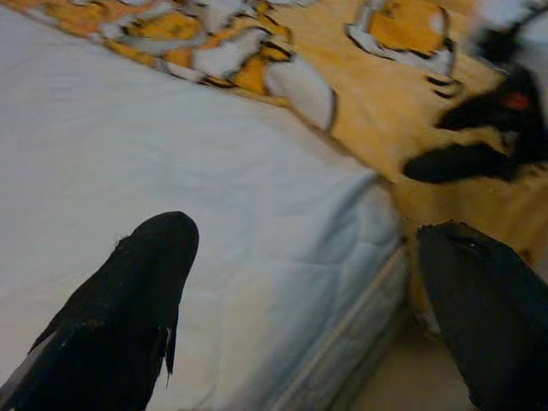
- Roughly how far is pixel [348, 217] from pixel [192, 96] in the actual scene?
A: 0.254 meters
B: 0.138 meters
- A
- Roughly how far is pixel [470, 231] from pixel [396, 137] in the actual scene?
A: 0.273 meters
B: 0.506 meters
- A
- Roughly how far is pixel [412, 200] from pixel [359, 196] in the actual scene?
A: 0.027 meters
B: 0.085 meters
C: 0.039 meters
D: 0.058 meters
- D
